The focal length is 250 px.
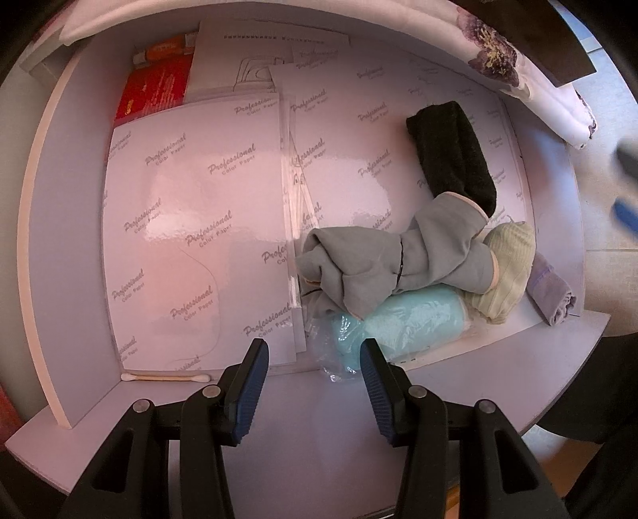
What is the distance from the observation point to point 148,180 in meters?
0.187

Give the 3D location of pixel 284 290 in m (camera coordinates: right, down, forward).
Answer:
(-0.027, 0.013, 0.227)

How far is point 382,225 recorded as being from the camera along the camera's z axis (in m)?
0.241

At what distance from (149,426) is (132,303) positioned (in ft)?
0.627

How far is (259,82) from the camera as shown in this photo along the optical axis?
0.651 feet

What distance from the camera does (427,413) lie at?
2.38 inches

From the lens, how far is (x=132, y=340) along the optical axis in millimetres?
194

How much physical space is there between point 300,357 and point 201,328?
0.098m

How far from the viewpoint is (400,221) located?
9.64 inches

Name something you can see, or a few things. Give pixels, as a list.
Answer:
- pale green sock (507, 267)
- white drawer (63, 240)
- grey cloth (382, 259)
- aqua roll (402, 319)
- black sock (450, 156)

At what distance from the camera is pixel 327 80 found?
211mm

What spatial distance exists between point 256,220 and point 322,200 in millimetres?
64

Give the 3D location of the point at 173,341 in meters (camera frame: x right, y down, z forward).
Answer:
(-0.136, 0.063, 0.205)

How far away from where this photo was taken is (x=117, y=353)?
0.190 m

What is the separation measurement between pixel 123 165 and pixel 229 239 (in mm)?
148
